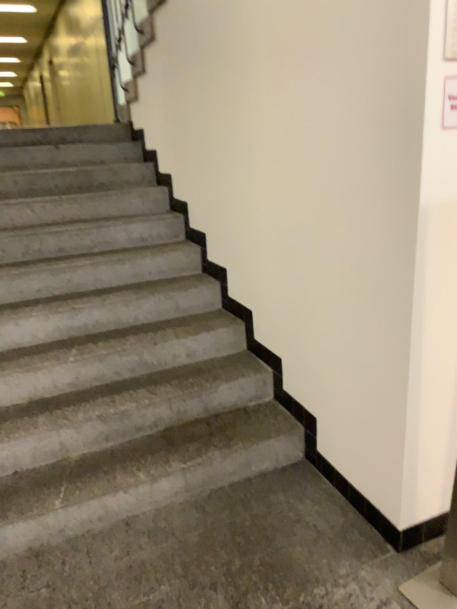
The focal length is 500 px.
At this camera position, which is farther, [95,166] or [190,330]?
[95,166]

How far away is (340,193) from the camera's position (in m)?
1.73

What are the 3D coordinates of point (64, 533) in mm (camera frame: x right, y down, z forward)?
(-619, 892, 1909)

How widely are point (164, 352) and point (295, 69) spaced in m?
1.46

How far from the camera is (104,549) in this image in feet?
6.04

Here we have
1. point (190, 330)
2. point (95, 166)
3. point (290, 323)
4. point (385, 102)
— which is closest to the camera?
point (385, 102)

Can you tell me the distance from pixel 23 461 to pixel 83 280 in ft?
3.62

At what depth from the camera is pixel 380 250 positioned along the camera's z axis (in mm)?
1579

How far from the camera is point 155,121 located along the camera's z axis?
356cm

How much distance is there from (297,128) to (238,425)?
4.38ft

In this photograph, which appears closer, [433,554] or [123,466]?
[433,554]

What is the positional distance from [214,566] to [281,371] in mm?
951

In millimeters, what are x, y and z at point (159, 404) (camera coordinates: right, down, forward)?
(-313, 491, 2318)

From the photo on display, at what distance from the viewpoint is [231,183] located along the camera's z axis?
2.56 meters

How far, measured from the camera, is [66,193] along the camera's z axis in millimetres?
3527

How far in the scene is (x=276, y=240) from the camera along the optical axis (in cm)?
223

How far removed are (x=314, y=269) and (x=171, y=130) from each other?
177 cm

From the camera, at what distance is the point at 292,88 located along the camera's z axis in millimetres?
1881

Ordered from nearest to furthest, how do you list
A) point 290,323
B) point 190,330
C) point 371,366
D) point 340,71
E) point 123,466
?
point 340,71 → point 371,366 → point 123,466 → point 290,323 → point 190,330

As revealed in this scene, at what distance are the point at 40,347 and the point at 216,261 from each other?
107cm

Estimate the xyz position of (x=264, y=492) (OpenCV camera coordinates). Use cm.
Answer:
(15, 81, 211)

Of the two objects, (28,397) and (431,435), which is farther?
(28,397)

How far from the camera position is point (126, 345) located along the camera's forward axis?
259 cm
